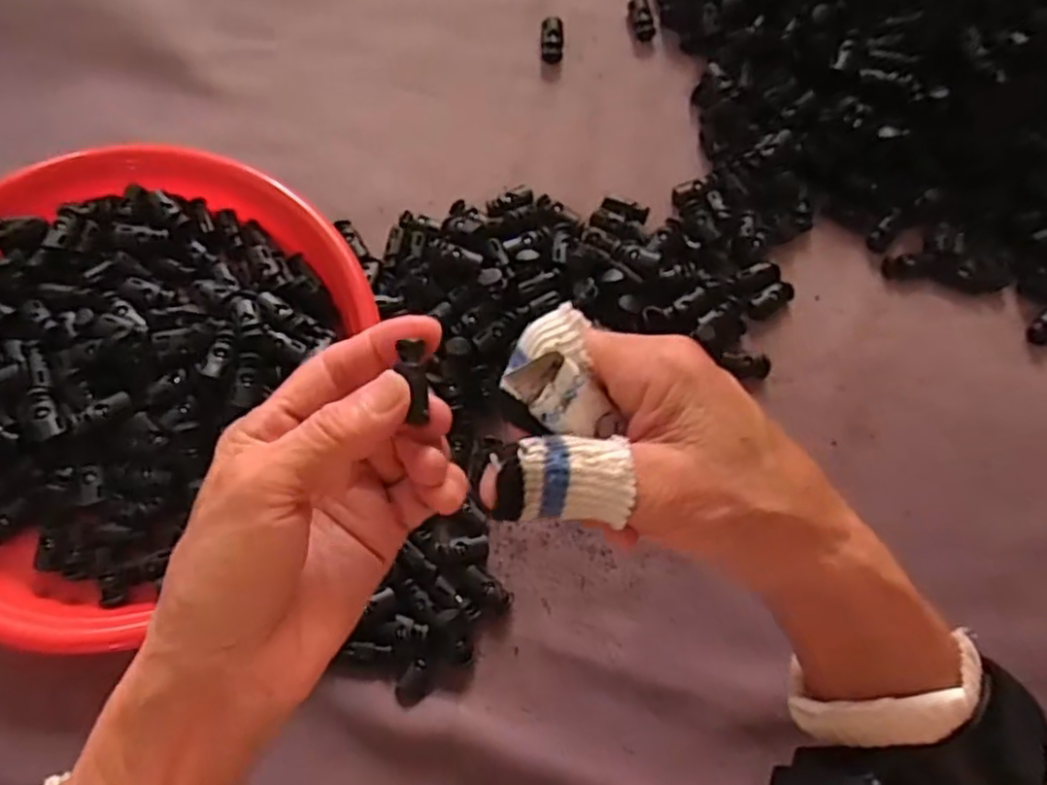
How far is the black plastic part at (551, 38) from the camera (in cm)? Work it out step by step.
Edges: (553, 16), (550, 66)
Physical span ≈ 3.2 cm
Span in the image = √((553 - 550)² + (66 - 16)²) = 50 px
Focal length ≈ 710 px
Distance = focal length × physical span / span in the image = 710 × 3.2 / 50 = 45.4 cm
